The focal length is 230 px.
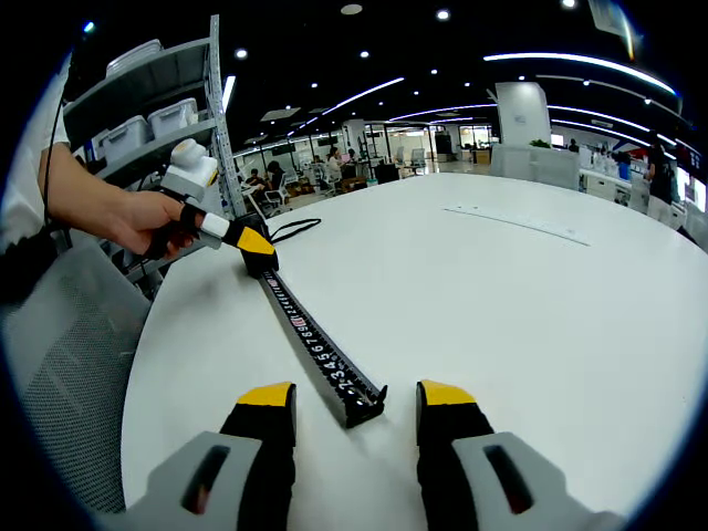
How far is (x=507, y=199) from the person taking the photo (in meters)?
0.46

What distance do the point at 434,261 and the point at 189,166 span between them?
1.015ft

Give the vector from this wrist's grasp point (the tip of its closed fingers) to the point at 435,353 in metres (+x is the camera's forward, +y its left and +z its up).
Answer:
(0.020, -0.048, 0.008)

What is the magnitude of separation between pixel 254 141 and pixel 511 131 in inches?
236.76

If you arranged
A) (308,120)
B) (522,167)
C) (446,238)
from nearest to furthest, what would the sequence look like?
(446,238)
(522,167)
(308,120)

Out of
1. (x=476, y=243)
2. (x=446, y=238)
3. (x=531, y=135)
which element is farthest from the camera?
(x=531, y=135)

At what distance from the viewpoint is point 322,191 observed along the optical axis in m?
5.29

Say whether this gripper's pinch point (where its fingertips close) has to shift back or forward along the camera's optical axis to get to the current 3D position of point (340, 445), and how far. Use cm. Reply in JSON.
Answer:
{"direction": "back", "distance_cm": 2.6}

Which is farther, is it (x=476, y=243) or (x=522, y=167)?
(x=522, y=167)

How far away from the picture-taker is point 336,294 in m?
0.23

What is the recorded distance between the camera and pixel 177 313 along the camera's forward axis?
0.25 metres

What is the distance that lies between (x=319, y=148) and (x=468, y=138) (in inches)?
154.32

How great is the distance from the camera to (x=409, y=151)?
5.24 m

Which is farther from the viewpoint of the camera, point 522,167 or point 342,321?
point 522,167

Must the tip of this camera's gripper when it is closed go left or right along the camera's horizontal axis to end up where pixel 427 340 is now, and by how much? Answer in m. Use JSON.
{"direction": "right", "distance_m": 0.046}

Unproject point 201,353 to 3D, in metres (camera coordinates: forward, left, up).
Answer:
(0.178, 0.148, -0.076)

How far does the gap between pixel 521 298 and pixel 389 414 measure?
0.15m

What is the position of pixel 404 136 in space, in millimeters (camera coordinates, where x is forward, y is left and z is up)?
(5137, -1185, 3483)

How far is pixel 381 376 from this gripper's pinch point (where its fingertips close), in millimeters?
17

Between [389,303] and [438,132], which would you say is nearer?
[389,303]

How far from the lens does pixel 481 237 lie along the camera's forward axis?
294mm

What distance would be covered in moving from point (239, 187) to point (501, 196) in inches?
41.41

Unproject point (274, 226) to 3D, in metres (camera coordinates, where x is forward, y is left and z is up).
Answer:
(0.556, 0.208, 0.120)

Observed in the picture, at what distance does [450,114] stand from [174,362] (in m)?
6.76

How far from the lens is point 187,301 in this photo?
0.918 feet

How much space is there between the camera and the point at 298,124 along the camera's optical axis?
16.717 feet

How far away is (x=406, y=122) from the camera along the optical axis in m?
5.16
